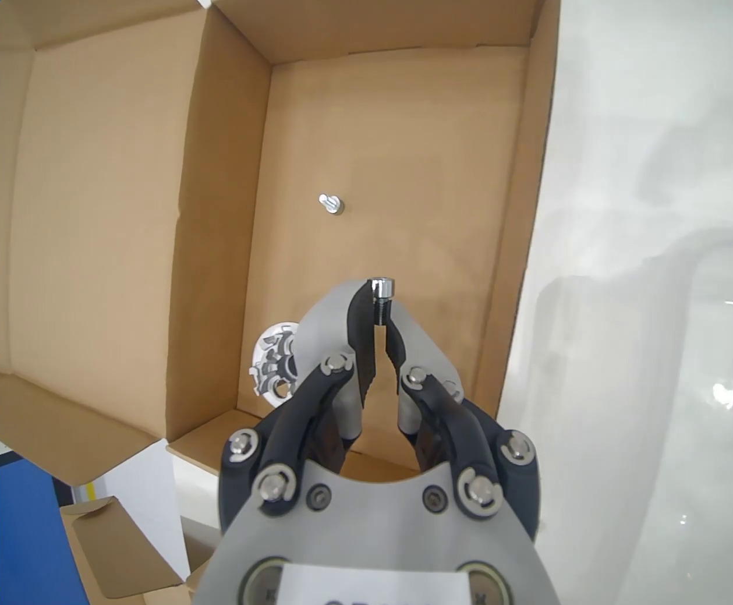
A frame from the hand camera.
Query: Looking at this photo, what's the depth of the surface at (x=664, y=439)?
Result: 15.9 cm
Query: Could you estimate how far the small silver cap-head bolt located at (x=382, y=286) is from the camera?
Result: 12.4 cm
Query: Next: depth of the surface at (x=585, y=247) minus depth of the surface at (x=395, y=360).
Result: 5.5 cm
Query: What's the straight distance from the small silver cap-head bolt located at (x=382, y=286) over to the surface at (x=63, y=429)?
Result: 26.3 cm
